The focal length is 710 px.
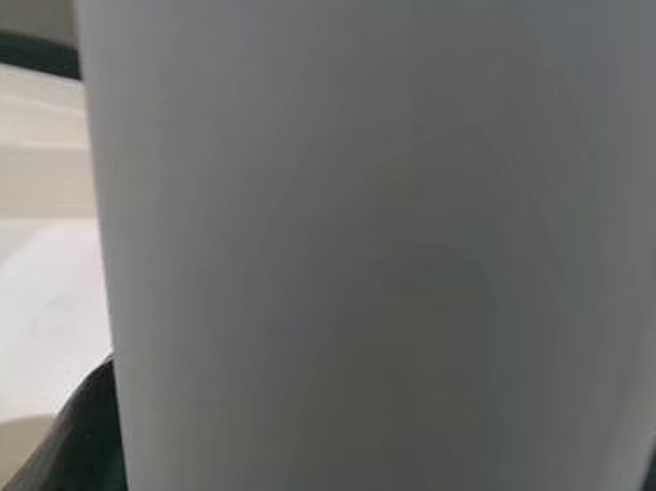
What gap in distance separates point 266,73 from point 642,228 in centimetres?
2.9

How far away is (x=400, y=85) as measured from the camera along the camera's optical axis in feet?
0.141

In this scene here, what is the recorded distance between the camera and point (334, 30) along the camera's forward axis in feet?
0.139

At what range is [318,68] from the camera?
0.043 m

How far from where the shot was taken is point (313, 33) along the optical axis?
4.3 centimetres

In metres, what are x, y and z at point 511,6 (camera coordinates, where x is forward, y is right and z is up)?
(0.043, 0.010, 0.014)

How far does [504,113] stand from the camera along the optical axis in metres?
0.044

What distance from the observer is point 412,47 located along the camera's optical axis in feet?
0.140

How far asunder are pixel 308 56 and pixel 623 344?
34 mm

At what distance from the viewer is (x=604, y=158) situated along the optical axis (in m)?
0.048

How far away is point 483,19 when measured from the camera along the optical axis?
1.67 inches

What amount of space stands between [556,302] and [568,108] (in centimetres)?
1.4

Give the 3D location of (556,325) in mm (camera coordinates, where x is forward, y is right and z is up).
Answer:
(52, 16, -6)

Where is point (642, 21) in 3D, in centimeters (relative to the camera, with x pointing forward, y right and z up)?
(4.6, 1.9, 1.4)

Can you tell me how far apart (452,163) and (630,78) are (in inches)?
0.50

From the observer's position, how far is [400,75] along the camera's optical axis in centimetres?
4.3
